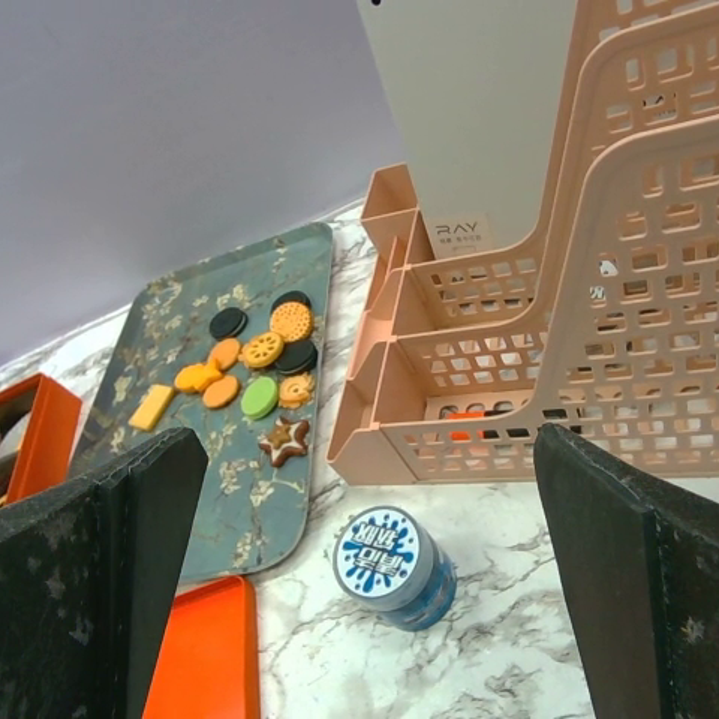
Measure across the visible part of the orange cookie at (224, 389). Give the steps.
Actual size ≈ 4.2 cm
Opposite edges: (207, 406), (236, 378)
Size in pixels = √((236 - 207)² + (406 - 378)²) = 40 px
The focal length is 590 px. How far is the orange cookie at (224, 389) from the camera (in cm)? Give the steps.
Distance from the camera = focal length × actual size / size in pixels = 590 × 4.2 / 40 = 62.0 cm
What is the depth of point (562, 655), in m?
0.364
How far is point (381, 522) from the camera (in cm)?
39.0
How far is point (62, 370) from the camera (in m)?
0.809
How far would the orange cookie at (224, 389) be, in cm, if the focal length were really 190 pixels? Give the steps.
Distance from the camera = focal length × actual size / size in pixels = 190 × 4.2 / 40 = 19.9 cm
